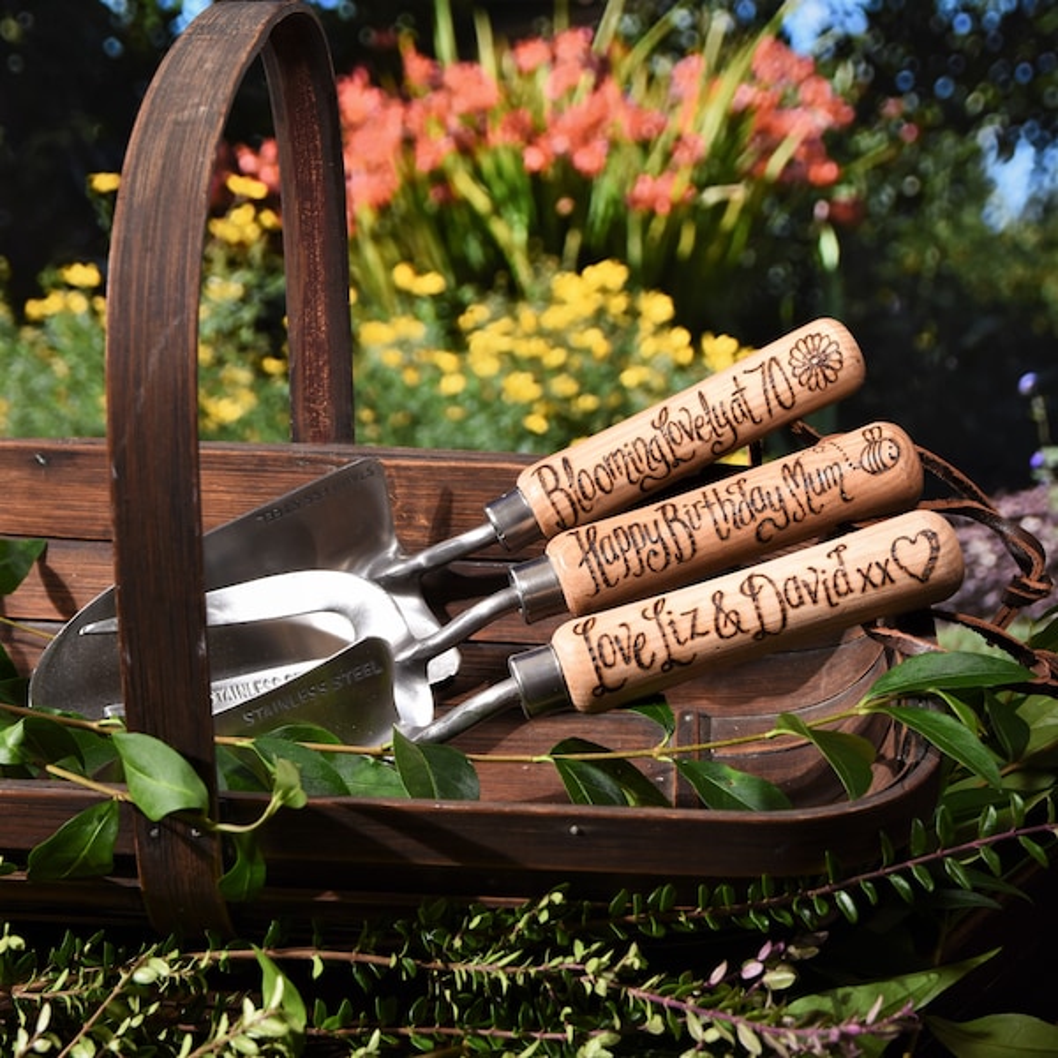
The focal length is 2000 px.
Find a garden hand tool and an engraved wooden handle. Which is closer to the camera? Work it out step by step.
Garden hand tool: pixel (552, 482), depth ≈ 69.2 cm
Engraved wooden handle: pixel (757, 610), depth ≈ 60.1 cm
Depths: 60.1 < 69.2
Closer: engraved wooden handle
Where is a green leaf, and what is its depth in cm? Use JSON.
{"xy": [946, 674], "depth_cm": 57.6}
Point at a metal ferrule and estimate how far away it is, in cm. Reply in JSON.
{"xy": [540, 681], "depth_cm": 62.8}
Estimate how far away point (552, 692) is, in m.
0.630
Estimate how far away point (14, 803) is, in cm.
54.7
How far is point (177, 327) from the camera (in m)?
0.522
